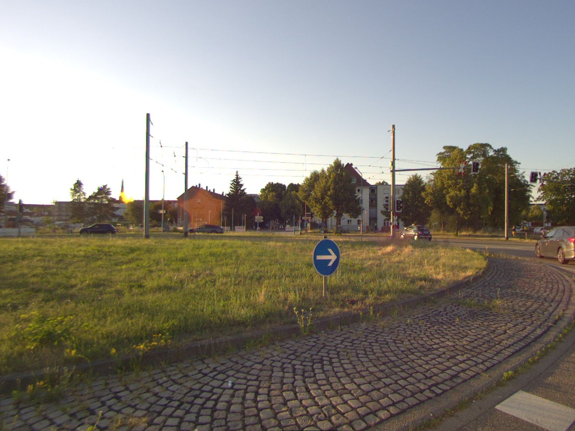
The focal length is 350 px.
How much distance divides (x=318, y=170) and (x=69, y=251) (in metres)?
62.1

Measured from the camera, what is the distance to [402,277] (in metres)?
7.48

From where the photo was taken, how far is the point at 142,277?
23.2ft

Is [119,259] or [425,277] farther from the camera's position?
[119,259]

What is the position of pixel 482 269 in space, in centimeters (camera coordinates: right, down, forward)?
(540, 142, 942)

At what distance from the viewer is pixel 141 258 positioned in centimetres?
1014

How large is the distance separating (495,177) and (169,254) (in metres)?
55.2

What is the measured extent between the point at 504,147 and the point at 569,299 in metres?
53.3

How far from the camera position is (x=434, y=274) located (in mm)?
7989

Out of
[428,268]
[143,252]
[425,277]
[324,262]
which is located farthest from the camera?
[143,252]

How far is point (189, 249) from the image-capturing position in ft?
40.7

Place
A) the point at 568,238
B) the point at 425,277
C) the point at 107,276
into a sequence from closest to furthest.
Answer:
the point at 107,276 < the point at 425,277 < the point at 568,238

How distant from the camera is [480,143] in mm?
50855

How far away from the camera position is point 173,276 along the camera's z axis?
7.22 metres

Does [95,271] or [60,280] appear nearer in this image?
[60,280]

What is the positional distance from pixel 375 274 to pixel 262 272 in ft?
8.24

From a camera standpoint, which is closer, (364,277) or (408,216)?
(364,277)

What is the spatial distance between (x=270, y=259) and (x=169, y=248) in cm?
501

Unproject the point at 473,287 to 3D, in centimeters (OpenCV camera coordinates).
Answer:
(385, 144, 708)

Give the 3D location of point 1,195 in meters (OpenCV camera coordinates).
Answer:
(-45.42, -3.01, 59.61)

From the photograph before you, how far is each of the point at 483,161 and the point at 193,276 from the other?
172 feet

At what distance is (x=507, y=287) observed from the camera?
23.6 ft

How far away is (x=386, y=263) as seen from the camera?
9.99 m
